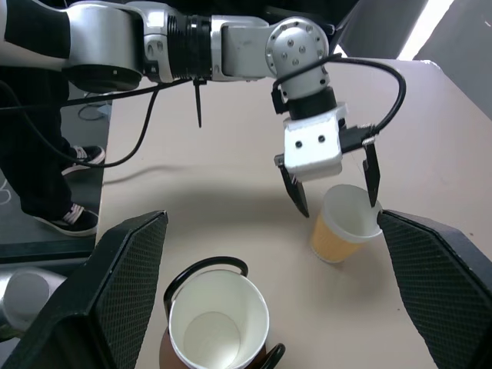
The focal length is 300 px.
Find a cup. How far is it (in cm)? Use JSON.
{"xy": [339, 241], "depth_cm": 33.8}
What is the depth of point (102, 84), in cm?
27.6
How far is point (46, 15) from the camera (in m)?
0.239
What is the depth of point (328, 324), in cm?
33.6
